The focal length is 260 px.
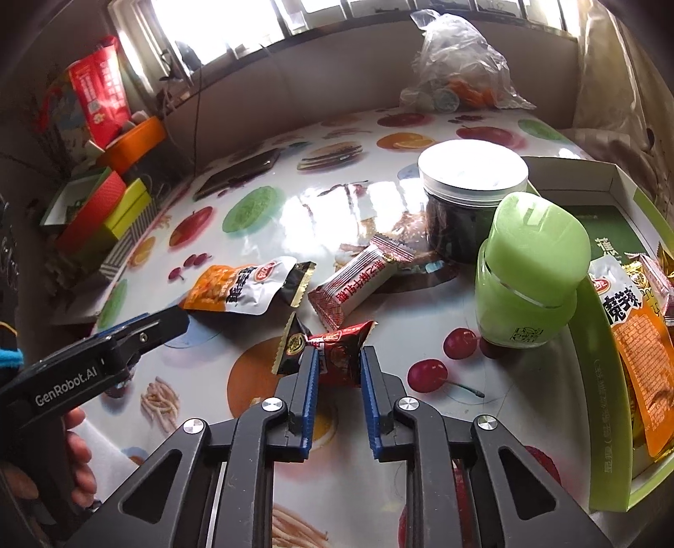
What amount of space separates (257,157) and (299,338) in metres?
0.39

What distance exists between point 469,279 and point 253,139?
23.35 inches

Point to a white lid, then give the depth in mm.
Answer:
(466, 201), 118 mm

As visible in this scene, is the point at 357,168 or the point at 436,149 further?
the point at 357,168

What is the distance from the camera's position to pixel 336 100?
0.46m

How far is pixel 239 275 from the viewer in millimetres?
190

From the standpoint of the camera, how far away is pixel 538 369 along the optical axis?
3.97 inches

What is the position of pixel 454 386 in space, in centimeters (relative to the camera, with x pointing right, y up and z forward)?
(6.0, -5.0, 11.4)

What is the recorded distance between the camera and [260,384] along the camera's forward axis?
148mm

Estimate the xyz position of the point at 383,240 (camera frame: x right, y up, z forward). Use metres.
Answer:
(0.033, 0.032, 0.176)

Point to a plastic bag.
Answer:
(459, 63)

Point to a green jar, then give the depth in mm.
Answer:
(531, 273), 75 mm

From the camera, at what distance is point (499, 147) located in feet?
0.42

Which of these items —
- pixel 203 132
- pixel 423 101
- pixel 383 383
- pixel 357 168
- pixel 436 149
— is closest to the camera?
pixel 383 383

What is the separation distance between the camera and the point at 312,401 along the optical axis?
3.33 inches

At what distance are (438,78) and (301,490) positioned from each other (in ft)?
1.77

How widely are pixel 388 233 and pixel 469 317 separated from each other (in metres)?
0.09

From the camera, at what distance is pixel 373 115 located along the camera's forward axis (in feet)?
1.36

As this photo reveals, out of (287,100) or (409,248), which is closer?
(409,248)

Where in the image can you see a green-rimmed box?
(597, 404)

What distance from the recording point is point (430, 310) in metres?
0.14
